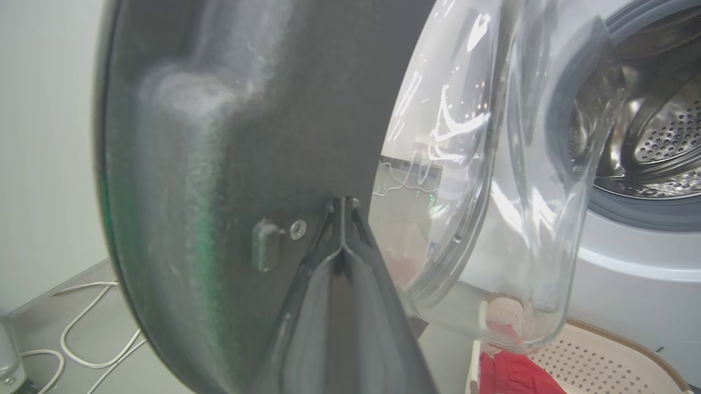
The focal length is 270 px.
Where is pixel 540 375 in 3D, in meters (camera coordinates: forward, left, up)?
(0.451, -0.341, -0.327)

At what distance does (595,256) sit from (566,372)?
22.6 centimetres

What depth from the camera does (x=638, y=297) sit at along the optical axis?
16.61 inches

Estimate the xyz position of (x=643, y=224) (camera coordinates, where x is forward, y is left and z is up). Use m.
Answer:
(0.392, -0.465, -0.054)

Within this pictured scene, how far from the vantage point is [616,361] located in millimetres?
415

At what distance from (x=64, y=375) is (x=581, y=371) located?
1051mm

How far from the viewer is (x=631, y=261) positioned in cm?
41.8

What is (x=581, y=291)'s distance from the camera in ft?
1.545

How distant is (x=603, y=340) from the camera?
0.418m

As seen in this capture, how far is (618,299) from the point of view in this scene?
442mm

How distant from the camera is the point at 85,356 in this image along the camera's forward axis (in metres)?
0.575

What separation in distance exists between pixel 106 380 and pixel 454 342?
744mm

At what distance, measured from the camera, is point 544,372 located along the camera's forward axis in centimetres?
45.4

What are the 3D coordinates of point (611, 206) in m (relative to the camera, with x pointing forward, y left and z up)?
(0.411, -0.425, -0.026)

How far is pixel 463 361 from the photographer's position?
1.750 ft
